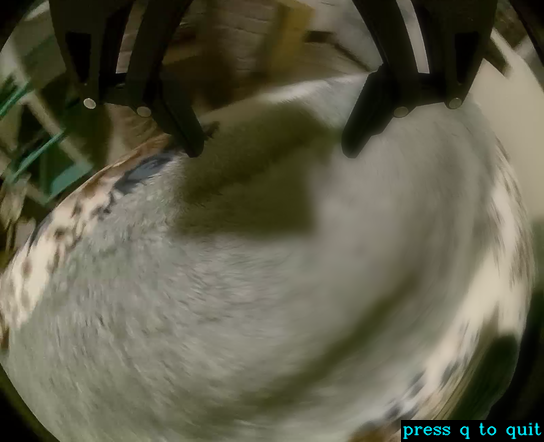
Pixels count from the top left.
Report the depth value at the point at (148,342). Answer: 6.8 centimeters.
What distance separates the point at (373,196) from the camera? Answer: 10.9 centimeters.
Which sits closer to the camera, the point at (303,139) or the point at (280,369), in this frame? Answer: The point at (280,369).
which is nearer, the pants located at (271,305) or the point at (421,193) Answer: The pants located at (271,305).
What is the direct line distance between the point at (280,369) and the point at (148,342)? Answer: 6.1 centimeters.
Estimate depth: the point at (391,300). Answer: 9.3 centimeters.
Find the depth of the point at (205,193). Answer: 10.1 centimeters.
